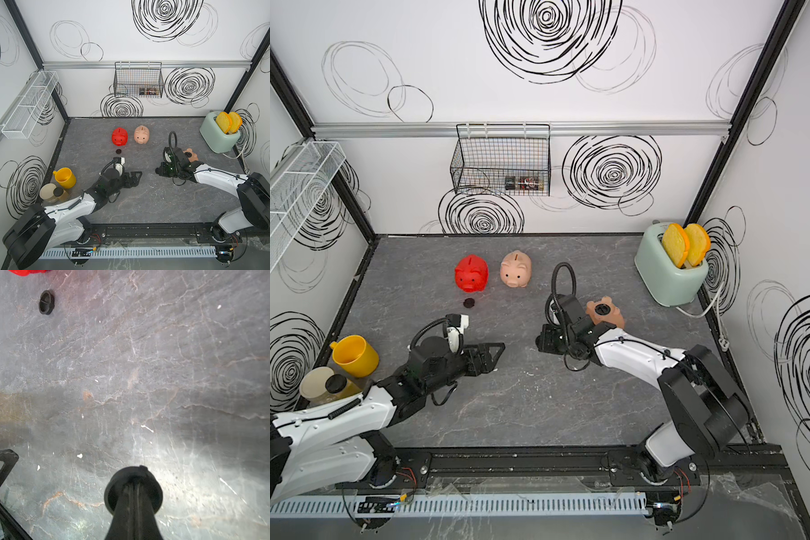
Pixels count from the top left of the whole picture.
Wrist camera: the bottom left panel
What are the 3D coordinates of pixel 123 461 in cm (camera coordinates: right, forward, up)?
(-1.5, 18.2, -6.3)

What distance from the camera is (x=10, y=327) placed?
0.321m

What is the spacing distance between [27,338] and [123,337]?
227 millimetres

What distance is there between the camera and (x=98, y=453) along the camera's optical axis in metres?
0.200

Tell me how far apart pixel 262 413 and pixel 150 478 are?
0.326 ft

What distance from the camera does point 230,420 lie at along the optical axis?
0.419ft

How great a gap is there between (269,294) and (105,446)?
0.205m

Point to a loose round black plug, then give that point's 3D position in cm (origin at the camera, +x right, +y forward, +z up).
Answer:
[46,302], at (-14.7, 24.8, 15.9)

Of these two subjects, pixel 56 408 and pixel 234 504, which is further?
pixel 56 408

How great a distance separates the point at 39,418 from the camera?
270mm

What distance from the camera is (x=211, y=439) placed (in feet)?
0.442

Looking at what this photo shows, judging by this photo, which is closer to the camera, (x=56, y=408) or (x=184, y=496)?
(x=184, y=496)

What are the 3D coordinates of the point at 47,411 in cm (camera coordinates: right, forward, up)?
(-15.2, 25.8, -1.1)

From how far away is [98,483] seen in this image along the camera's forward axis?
20.2 cm

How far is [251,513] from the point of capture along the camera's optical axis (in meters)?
0.122

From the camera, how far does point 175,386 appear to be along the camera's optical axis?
150 millimetres

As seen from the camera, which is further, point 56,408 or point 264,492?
point 56,408

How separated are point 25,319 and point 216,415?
1.191 feet
